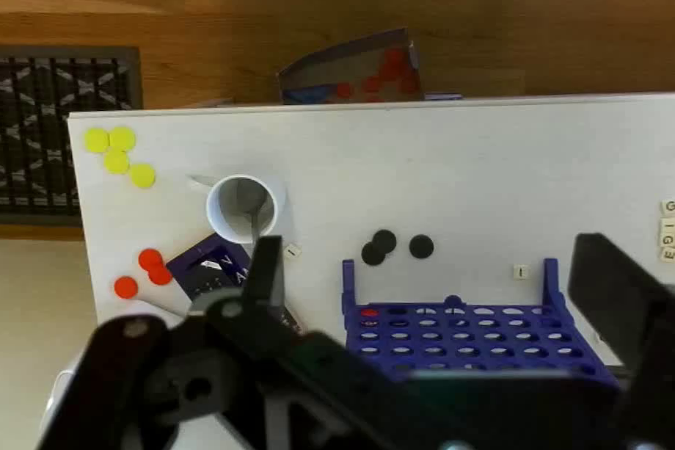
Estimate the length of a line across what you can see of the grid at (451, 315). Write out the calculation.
Actual span ≈ 27.0 cm
Edge pixels: (342, 312), (573, 320)
Apparent span = √((573 − 342)² + (320 − 312)²) = 231 px
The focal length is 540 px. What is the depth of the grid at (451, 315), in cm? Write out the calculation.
Depth = focal length × actual span / apparent span = 540 × 27.0 / 231 = 63.1 cm
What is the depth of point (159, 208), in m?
0.71
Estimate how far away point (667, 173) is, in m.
0.65
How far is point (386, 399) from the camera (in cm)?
8.1
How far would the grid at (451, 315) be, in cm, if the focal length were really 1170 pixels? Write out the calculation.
Depth = focal length × actual span / apparent span = 1170 × 27.0 / 231 = 136.8 cm
